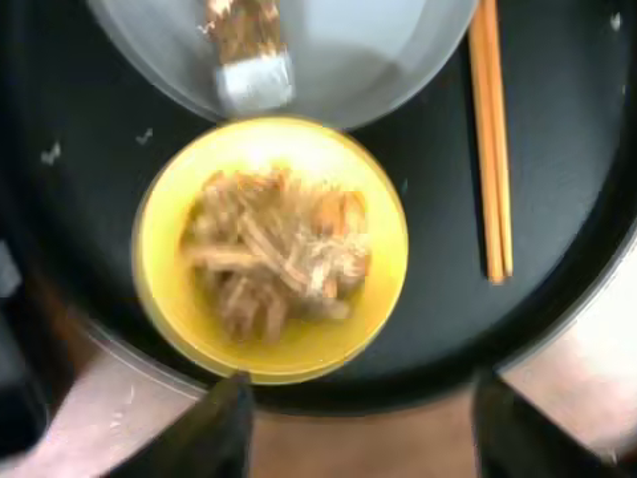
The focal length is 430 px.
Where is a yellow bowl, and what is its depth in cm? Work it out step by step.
Location: (251, 144)
Opposite edges: (133, 251), (408, 251)
Size in the image = 408 - 133 = 275 px
Actual size ~ 12.7 cm
Distance = focal length * actual size / size in the image = 430 * 12.7 / 275 = 19.9 cm
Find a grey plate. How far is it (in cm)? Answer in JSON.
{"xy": [372, 47], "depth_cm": 23.6}
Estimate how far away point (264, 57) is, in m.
0.207
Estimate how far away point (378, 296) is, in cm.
21.8
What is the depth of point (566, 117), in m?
0.258
